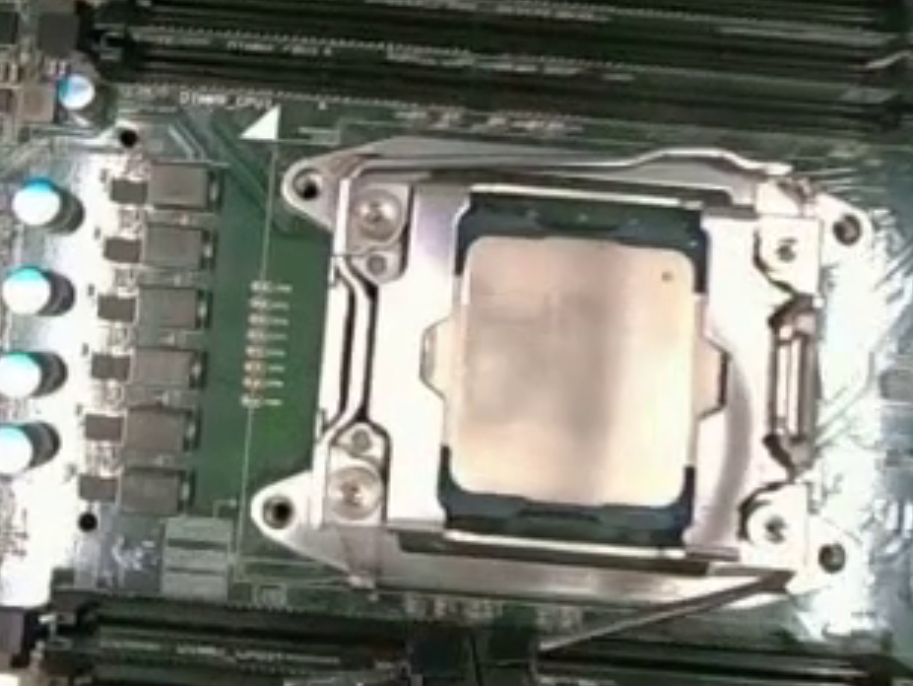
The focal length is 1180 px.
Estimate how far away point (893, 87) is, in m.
0.201
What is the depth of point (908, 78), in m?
0.198
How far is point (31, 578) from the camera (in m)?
0.197
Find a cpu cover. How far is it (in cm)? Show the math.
Pixel: (376, 359)
Opposite edges: (324, 352), (816, 391)
Apparent span = √((816 - 324)² + (391 - 352)²) = 494 px
Actual span ≈ 8.3 cm
Depth = focal length · actual span / apparent span = 1180 · 8.3 / 494 = 19.8 cm
